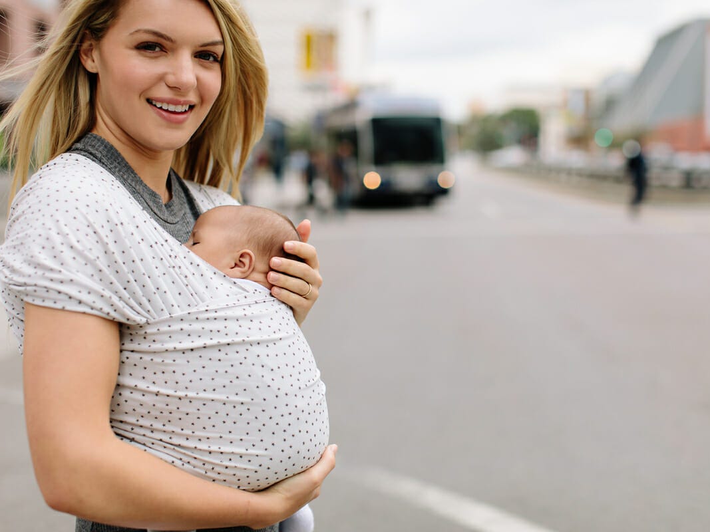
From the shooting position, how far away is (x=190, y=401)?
1.36 meters

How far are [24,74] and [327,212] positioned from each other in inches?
890

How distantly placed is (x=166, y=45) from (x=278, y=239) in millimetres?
394

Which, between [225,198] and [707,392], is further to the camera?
[707,392]

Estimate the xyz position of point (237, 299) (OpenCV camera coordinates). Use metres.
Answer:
(-0.19, 0.05, 1.43)

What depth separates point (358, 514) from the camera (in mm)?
4074

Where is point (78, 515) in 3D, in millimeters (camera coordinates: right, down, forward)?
(-403, 364, 1283)

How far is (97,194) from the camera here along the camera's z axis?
133 centimetres

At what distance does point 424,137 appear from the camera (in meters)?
25.0

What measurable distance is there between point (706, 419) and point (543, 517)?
197 cm

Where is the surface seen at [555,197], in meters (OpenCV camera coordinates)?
(7.64, -2.59, 33.47)

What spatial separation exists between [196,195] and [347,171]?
73.0ft

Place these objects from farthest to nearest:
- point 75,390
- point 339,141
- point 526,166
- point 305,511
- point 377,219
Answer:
1. point 526,166
2. point 339,141
3. point 377,219
4. point 305,511
5. point 75,390

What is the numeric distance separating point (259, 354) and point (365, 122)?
77.7 ft

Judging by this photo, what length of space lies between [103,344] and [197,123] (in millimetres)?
540

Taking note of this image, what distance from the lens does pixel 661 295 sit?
10.1 meters

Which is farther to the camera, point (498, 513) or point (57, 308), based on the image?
point (498, 513)

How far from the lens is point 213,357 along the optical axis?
137 centimetres

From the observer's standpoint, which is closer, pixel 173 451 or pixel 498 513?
pixel 173 451

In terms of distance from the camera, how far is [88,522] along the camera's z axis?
5.16 feet

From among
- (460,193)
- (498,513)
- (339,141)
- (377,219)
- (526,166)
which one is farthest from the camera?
(526,166)

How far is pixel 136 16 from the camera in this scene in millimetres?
1466

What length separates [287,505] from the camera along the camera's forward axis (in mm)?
1486
